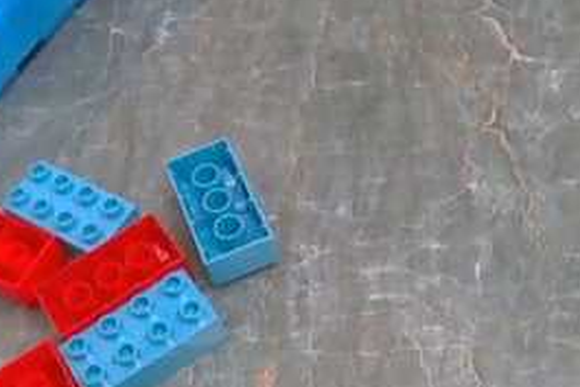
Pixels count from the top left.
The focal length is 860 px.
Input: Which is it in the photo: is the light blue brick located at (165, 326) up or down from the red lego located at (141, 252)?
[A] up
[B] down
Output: B
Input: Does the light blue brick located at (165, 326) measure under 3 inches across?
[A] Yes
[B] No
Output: A
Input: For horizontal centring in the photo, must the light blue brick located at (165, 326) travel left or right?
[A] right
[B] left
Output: A
